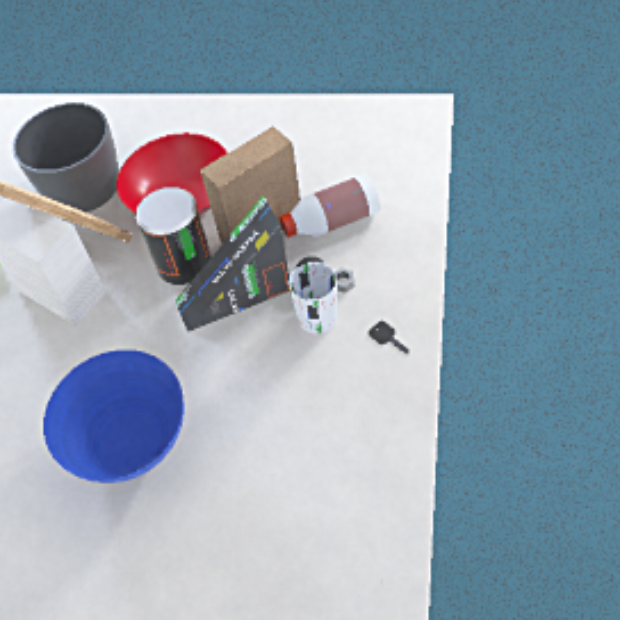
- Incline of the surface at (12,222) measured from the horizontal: 0 deg
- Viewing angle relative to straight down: 34 deg
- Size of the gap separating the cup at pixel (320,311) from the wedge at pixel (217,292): 26 mm
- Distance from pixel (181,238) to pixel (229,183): 86 mm
